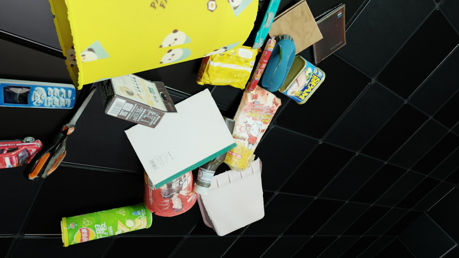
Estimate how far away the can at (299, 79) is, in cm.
82.3
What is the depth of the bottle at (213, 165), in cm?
79.8
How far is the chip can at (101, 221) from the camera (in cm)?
85.6
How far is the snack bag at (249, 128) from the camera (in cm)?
83.8
